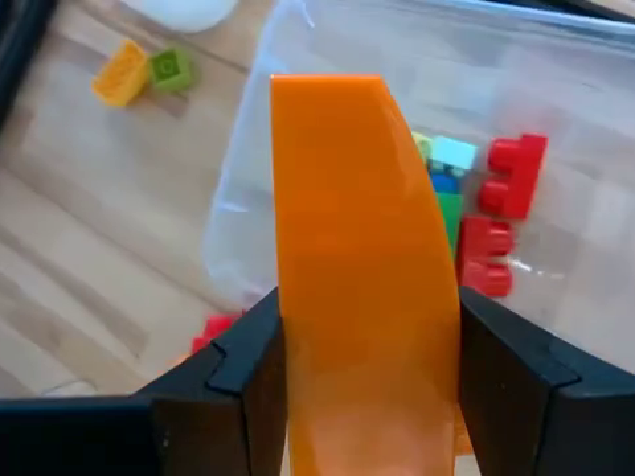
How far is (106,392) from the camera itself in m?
0.441

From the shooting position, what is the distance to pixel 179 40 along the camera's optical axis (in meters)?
0.440

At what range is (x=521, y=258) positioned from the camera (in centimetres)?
34.0

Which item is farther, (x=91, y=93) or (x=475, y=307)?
(x=91, y=93)

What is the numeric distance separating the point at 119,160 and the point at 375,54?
277 millimetres

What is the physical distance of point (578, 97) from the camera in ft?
1.096

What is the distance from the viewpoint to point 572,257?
0.329 m

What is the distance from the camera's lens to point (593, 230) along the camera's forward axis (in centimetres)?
32.6

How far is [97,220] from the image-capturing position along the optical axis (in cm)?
45.5

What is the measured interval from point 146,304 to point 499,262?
13.07 inches

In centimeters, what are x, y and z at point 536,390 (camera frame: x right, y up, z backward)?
(3.3, -2.3, -6.3)

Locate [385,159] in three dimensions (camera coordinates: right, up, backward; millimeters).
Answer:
(13, 15, -83)

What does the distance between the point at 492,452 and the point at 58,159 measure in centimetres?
51.8

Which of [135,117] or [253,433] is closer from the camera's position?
[253,433]

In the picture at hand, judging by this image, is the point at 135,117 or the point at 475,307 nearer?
the point at 475,307

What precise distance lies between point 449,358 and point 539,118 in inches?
12.58

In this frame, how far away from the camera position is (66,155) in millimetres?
471
